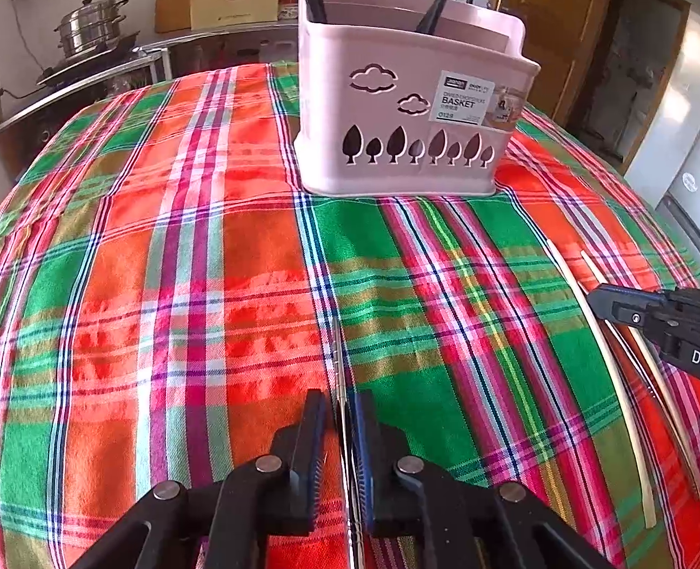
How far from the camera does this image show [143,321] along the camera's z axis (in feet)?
0.447

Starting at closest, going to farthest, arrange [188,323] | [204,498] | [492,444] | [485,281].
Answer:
[204,498], [492,444], [188,323], [485,281]

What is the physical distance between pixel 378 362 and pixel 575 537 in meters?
0.104

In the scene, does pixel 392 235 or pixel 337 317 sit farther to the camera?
pixel 392 235

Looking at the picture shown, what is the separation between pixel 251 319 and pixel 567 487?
16.7cm

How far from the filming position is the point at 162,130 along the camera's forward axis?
0.893 feet

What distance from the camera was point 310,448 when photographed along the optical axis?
8.4 centimetres

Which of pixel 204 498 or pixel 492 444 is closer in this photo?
pixel 204 498

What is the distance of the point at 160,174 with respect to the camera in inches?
8.30

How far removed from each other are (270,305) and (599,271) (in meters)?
0.228

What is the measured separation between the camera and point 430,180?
8.59 inches

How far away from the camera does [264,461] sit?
0.249 feet

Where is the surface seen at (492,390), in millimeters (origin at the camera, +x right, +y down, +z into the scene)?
(64, 46, 134)

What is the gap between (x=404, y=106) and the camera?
17.1 cm

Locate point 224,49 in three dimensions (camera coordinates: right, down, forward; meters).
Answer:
(-0.500, -0.976, 1.036)

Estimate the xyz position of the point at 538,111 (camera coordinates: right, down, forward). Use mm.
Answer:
(325, -307, 452)

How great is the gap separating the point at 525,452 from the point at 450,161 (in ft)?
0.604

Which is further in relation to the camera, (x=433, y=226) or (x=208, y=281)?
(x=433, y=226)

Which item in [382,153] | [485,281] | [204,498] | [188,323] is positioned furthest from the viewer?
[382,153]

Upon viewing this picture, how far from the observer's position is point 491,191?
23.4 centimetres

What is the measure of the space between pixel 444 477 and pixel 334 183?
17.9 cm

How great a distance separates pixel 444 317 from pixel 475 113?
132 millimetres

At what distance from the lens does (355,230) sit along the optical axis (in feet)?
0.604
